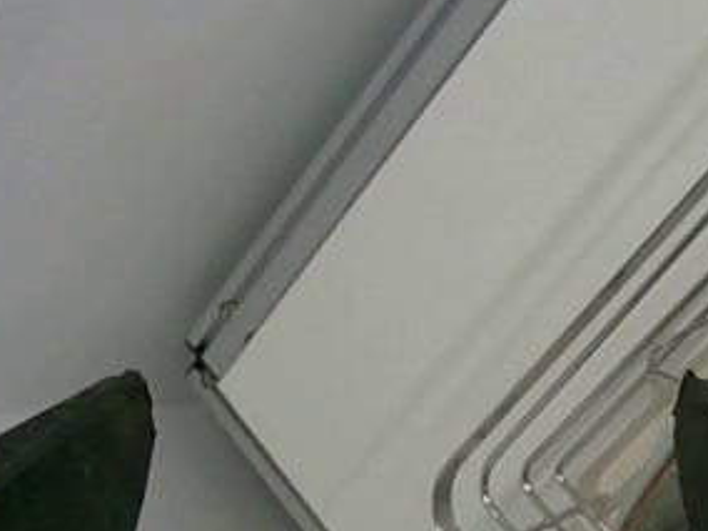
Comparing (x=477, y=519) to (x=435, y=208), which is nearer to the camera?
(x=477, y=519)

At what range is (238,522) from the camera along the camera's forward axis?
66.8cm

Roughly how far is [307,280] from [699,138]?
9.52 inches

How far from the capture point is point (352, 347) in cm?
56.1

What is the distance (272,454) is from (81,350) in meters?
0.142

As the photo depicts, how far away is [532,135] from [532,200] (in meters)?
0.035

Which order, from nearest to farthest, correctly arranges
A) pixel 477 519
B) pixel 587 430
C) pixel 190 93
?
pixel 587 430 → pixel 477 519 → pixel 190 93

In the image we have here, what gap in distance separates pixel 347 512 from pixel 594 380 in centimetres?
17.3

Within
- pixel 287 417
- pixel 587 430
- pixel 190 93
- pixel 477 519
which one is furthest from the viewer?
pixel 287 417

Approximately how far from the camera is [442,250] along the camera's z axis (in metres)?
0.533

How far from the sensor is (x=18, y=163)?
507 mm

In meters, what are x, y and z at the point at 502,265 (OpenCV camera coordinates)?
(0.079, 0.000, 0.512)

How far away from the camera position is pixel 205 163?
1.904 ft

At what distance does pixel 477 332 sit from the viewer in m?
0.515

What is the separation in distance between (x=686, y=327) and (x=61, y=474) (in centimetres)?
36.3

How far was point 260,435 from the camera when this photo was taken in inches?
23.38

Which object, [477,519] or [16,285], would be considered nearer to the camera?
[477,519]

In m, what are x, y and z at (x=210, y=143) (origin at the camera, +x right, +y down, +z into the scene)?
(-0.081, -0.070, 0.572)

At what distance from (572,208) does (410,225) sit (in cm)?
9.7

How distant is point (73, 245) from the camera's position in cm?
56.5

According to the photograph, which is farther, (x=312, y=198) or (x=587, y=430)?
(x=312, y=198)

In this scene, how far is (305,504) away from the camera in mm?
581

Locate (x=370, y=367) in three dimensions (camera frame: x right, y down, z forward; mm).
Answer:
(10, 58, 553)
